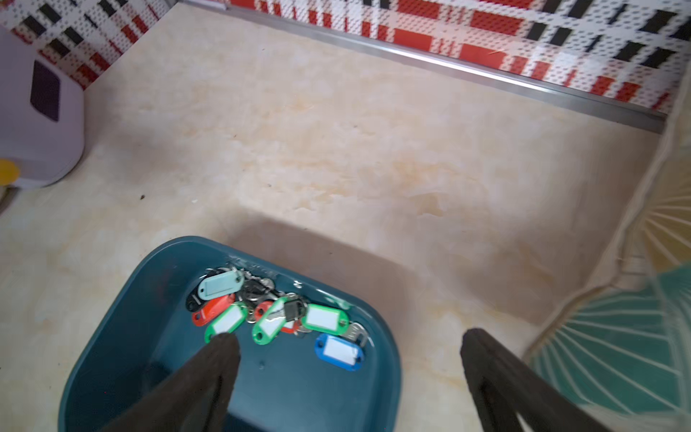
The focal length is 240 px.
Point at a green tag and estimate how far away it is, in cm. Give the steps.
Location: (327, 320)
Edges: (305, 315), (348, 325)
Size in pixels = √((348 - 305)² + (325 - 315)²) = 44 px
Physical size ≈ 4.4 cm
Distance from the camera = focal length · physical size / size in pixels = 240 · 4.4 / 44 = 24.0 cm
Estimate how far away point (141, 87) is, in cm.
41.0
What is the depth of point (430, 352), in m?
0.23
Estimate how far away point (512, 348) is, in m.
0.23
